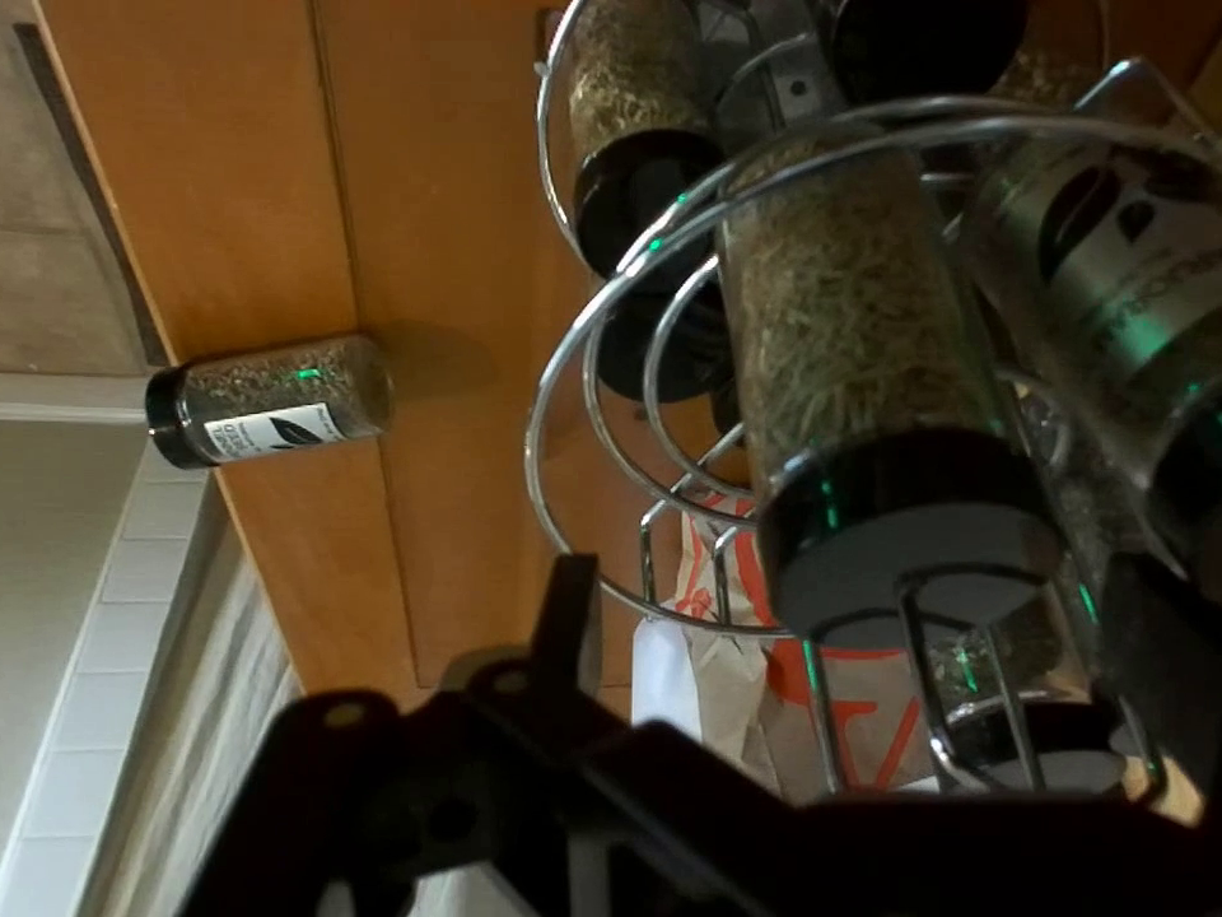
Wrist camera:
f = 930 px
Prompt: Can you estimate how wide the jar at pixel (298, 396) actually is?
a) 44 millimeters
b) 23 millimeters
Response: a

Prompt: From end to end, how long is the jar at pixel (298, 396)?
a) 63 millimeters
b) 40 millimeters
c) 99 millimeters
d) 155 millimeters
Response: c

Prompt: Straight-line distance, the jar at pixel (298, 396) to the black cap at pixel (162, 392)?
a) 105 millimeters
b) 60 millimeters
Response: b

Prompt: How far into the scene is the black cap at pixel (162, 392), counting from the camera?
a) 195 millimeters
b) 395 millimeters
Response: b

